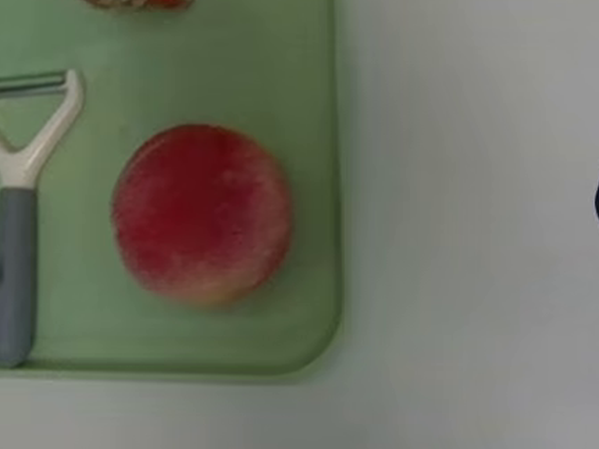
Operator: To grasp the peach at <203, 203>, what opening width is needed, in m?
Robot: 0.069 m
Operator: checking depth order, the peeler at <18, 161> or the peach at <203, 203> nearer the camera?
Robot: the peach
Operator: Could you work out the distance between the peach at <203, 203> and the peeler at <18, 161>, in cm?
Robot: Roughly 12.9 cm.
